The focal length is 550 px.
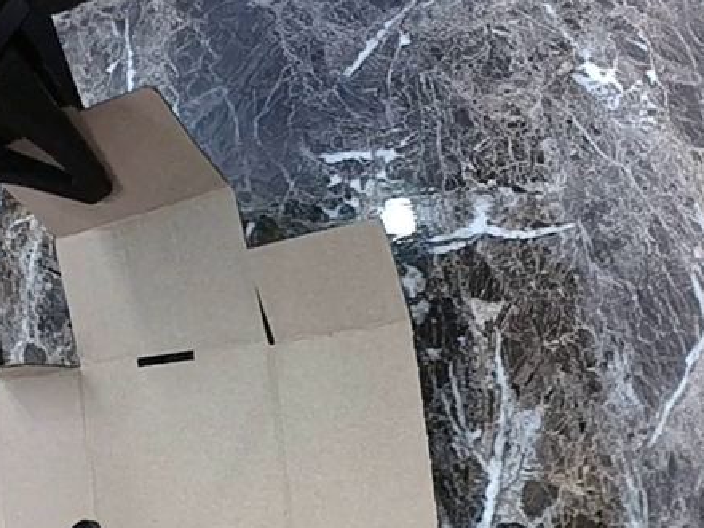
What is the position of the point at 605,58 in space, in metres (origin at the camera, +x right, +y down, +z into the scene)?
(0.148, -0.118, 0.278)

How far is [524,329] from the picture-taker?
0.765 ft

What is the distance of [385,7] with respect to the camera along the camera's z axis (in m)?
0.308

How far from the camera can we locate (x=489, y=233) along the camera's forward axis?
0.250m

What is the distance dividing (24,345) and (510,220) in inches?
10.26

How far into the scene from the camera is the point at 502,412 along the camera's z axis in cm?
22.2

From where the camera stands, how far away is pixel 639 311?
22.9 centimetres

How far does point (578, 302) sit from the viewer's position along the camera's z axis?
0.234 m

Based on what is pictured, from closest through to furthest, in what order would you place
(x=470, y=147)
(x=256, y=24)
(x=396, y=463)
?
(x=396, y=463)
(x=470, y=147)
(x=256, y=24)

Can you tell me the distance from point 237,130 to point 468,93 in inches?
4.97

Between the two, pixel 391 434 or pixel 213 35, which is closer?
pixel 391 434

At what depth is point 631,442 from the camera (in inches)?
8.27

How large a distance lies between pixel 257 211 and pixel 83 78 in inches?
6.77

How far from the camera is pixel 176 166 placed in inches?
8.17

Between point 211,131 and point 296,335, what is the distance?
5.46 inches

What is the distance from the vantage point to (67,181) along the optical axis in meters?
0.197

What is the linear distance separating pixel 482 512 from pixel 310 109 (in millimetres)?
217

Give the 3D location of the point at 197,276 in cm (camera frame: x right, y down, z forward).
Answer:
(-6.5, 0.5, 22.4)

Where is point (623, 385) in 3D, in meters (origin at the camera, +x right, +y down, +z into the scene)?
(0.121, 0.052, 0.219)

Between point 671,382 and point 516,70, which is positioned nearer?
point 671,382

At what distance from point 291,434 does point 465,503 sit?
7.9 centimetres

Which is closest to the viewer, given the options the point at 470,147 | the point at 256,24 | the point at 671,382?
the point at 671,382

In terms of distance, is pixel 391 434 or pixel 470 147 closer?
pixel 391 434
